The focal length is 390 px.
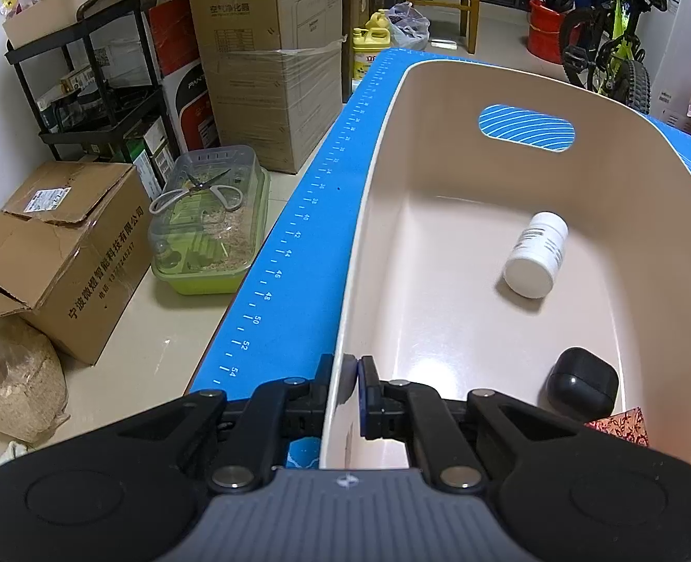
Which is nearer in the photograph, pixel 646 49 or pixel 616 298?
pixel 616 298

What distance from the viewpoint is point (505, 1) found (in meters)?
2.243

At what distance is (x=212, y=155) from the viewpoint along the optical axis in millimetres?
844

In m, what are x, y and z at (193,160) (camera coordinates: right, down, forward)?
(-0.362, -0.285, 0.840)

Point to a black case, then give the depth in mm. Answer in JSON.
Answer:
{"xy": [581, 385], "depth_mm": 194}

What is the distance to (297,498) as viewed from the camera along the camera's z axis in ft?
0.181

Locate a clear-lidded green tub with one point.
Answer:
(209, 228)

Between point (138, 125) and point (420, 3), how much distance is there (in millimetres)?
1455

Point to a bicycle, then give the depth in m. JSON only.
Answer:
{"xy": [613, 46], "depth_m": 0.710}

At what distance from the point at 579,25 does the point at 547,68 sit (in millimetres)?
365

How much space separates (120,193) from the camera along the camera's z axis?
70.1cm

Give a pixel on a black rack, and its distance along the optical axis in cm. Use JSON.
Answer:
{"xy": [87, 87], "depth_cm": 70.6}

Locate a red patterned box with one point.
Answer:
(621, 425)

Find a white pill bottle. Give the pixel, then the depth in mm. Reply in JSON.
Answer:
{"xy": [536, 254], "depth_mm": 233}

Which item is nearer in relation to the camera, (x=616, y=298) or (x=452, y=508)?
(x=452, y=508)

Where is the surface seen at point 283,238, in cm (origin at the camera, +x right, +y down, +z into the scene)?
(-4.7, -3.3, 29.3)

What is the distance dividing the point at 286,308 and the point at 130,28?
33.40 inches

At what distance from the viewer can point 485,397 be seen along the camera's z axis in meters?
0.088

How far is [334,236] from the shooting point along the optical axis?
0.293 meters

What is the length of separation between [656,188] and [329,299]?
0.249 meters

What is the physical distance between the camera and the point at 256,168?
83.4 cm

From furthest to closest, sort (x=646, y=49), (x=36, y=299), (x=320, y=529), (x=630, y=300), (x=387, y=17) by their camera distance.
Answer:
(x=387, y=17)
(x=646, y=49)
(x=36, y=299)
(x=630, y=300)
(x=320, y=529)

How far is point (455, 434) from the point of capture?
0.074m
